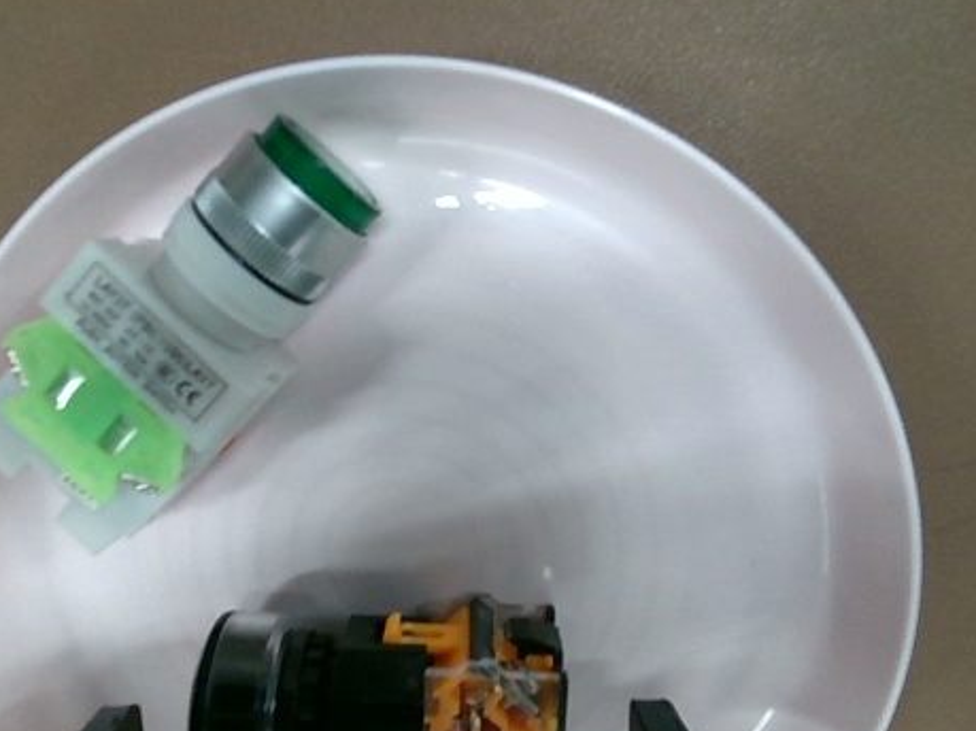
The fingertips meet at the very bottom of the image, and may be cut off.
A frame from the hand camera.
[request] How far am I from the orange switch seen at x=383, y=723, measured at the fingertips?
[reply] ~0.7 inches.
